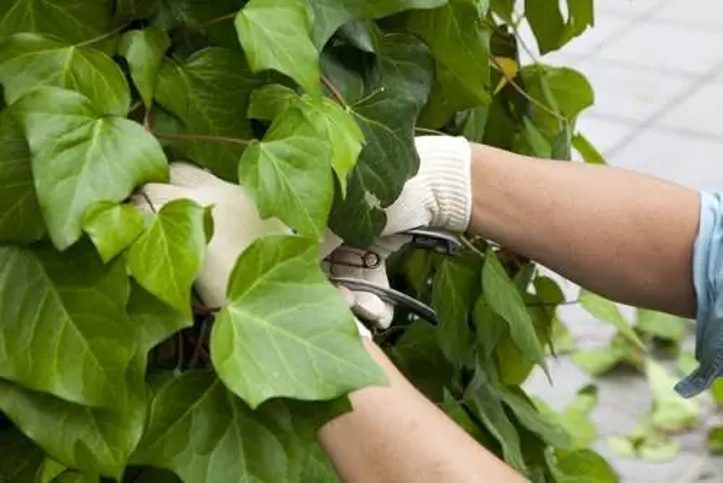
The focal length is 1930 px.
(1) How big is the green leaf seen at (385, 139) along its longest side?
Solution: 0.17 metres.
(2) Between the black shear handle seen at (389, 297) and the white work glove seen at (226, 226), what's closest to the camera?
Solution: The white work glove.
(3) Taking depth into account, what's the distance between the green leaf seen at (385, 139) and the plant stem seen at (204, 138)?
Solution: 0.17 metres.
